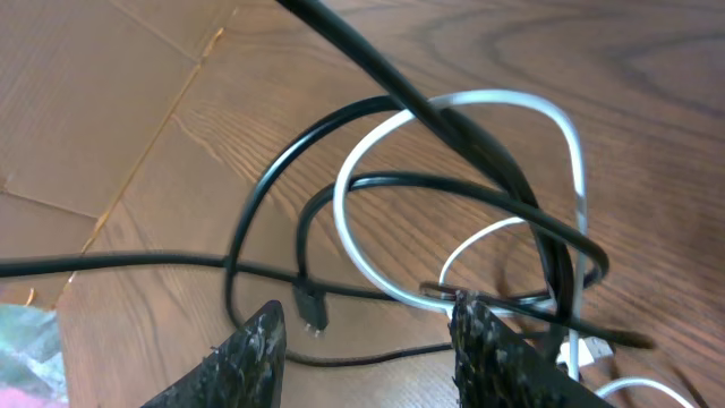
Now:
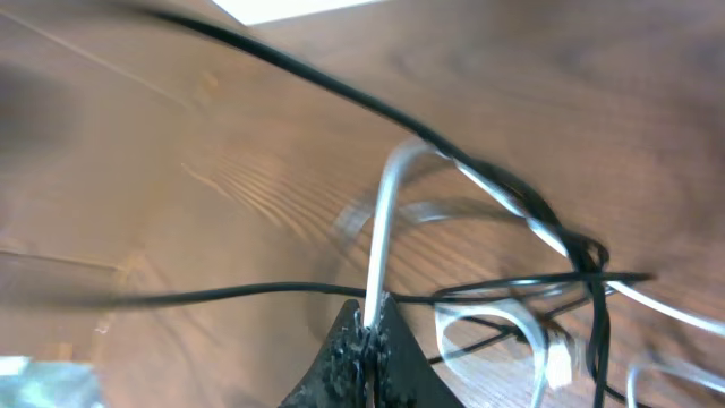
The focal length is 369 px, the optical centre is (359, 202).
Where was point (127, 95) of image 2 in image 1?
[125, 34]
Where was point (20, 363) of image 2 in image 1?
out of view
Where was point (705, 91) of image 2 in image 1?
out of view
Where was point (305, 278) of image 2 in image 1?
[286, 259]
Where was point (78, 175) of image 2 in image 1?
[62, 112]
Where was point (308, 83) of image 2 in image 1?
[321, 48]
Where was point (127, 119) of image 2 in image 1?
[122, 60]
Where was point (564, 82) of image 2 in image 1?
[613, 83]
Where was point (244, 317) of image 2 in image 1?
[216, 291]
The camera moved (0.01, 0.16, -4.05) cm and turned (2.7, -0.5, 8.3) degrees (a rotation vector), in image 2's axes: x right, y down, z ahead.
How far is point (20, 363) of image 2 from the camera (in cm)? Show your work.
Match in image 1: out of view, so can't triangulate
Estimated depth ≈ 72.1 cm
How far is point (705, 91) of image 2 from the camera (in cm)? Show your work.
Match in image 1: out of view, so can't triangulate
Estimated depth ≈ 24.6 cm
